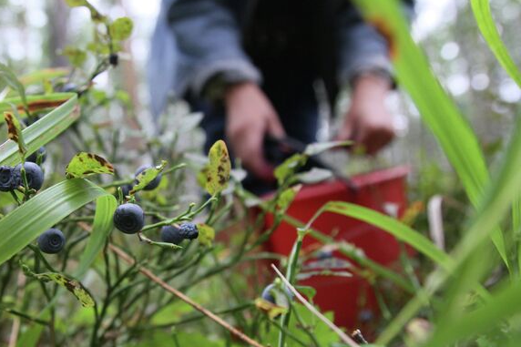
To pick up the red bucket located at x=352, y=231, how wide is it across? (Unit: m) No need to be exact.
0.20
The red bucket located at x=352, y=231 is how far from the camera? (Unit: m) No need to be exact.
0.88
